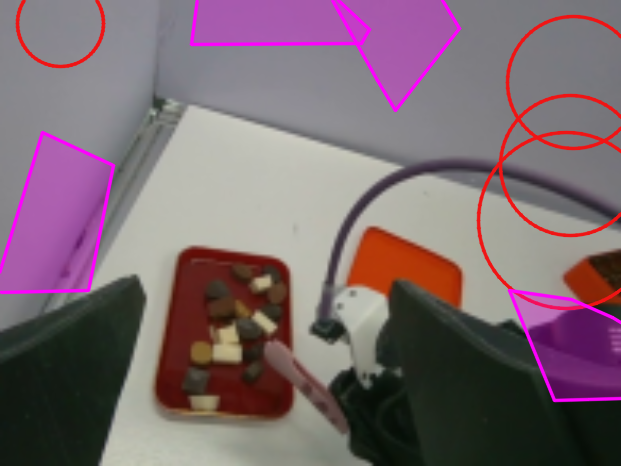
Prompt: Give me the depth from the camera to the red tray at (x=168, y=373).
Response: 19 inches

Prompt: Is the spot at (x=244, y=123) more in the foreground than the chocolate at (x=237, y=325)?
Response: no

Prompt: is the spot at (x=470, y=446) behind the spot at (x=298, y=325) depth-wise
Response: no

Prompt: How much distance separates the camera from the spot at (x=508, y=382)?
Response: 3 inches

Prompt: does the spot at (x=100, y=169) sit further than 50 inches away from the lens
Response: no

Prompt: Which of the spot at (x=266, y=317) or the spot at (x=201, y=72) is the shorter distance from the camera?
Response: the spot at (x=266, y=317)

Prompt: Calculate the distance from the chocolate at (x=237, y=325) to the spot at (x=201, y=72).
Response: 21 inches

